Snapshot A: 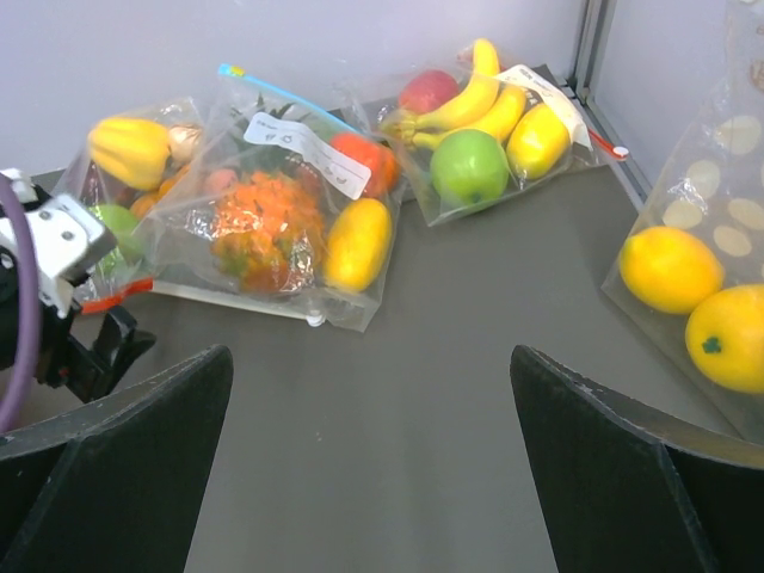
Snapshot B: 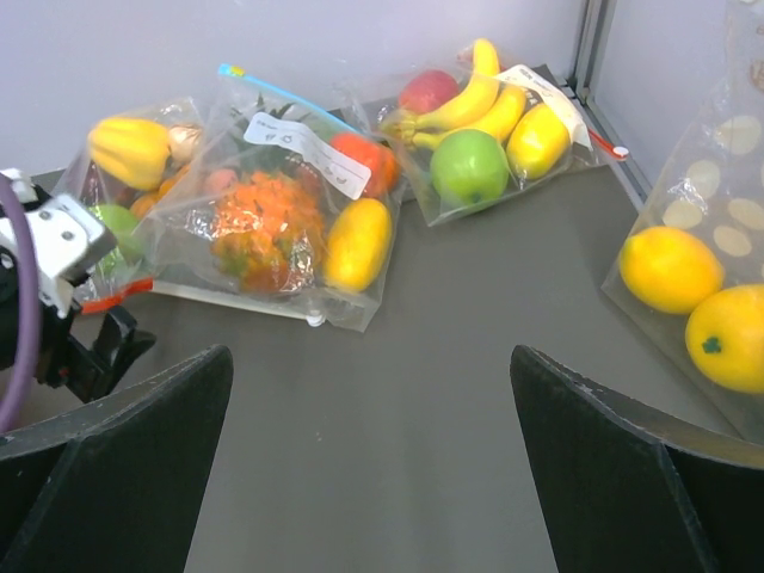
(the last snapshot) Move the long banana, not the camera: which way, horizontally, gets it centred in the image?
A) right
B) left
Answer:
B
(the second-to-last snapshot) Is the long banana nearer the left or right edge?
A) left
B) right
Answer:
B
